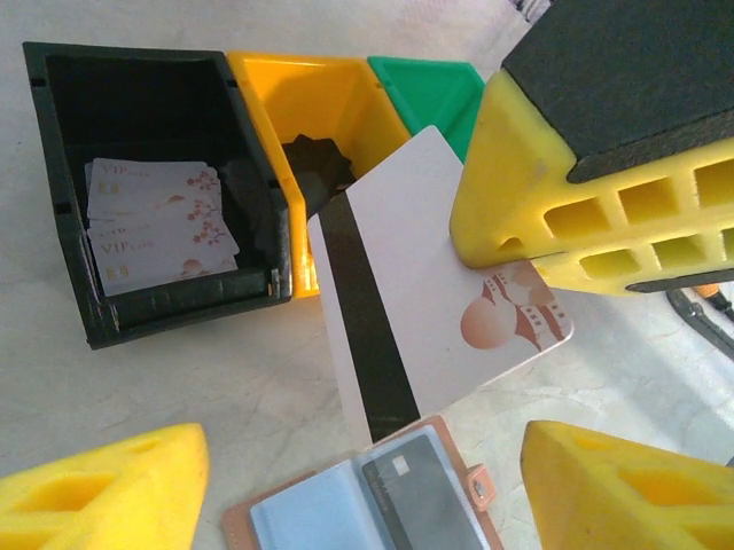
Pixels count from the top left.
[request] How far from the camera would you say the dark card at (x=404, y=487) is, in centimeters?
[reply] Estimated at 28.4 cm.
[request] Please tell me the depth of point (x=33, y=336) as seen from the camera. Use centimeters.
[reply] Roughly 26.1 cm from the viewpoint.
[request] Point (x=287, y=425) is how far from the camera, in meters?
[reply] I'd say 0.287 m.
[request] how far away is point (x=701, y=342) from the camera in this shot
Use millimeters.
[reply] The depth is 478 mm.
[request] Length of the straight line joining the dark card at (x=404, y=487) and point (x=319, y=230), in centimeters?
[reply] Estimated: 20.6 cm.
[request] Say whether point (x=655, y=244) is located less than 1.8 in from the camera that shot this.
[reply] No
